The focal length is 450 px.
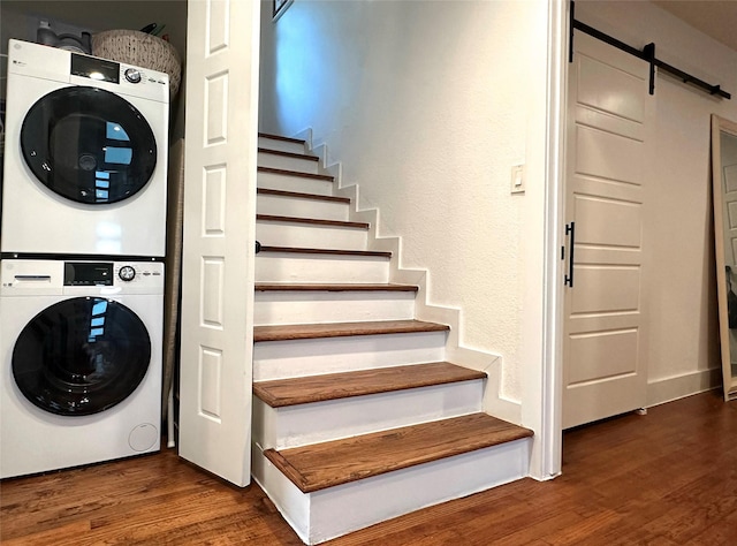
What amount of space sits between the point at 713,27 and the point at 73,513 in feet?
14.5

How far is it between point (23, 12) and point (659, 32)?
4276 mm

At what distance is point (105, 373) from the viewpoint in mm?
1880

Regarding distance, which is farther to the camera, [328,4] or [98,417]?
[328,4]

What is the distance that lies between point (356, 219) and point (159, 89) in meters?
1.50

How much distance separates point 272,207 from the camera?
2846 mm

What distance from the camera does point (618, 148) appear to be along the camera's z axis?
257cm

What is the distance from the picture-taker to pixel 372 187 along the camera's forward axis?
3076 mm

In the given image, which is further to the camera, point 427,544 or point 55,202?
point 55,202

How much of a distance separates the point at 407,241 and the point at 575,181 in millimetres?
966

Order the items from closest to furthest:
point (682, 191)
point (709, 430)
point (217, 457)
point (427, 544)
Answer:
point (427, 544), point (217, 457), point (709, 430), point (682, 191)

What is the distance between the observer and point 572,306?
7.82 ft

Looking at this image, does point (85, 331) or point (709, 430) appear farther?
point (709, 430)

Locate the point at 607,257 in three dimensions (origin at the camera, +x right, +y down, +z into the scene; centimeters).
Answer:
(135, -9, 255)

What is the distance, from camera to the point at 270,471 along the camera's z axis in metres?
1.64

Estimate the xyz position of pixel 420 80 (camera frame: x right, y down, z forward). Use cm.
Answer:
(31, -112, 263)

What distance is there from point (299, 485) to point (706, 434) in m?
2.25

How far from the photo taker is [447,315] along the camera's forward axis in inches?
91.7

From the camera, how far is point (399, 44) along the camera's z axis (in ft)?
9.41

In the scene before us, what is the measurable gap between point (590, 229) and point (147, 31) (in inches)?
105

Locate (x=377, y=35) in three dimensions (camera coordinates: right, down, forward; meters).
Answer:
(0.06, -1.64, 3.11)

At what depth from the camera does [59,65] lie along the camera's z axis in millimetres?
1815

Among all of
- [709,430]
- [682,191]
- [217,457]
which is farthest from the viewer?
[682,191]
